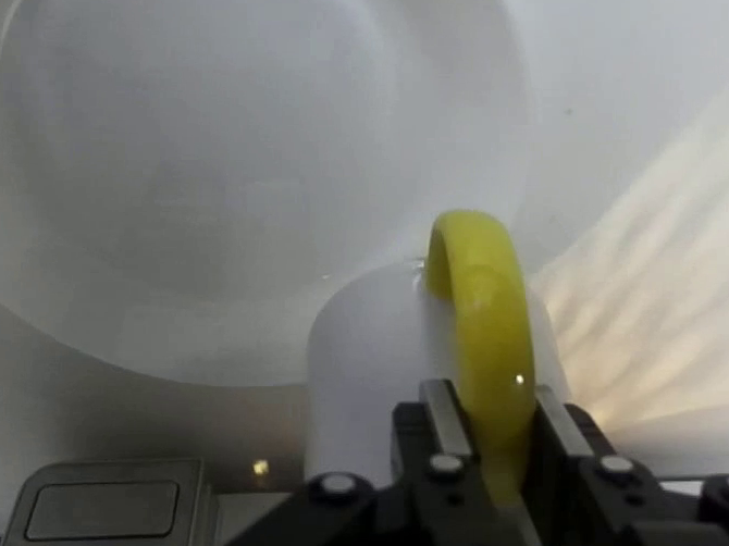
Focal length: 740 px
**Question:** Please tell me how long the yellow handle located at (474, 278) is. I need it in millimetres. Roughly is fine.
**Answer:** 61

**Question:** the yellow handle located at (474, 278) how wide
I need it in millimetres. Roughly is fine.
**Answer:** 16

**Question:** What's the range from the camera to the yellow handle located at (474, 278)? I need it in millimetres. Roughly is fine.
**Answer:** 158

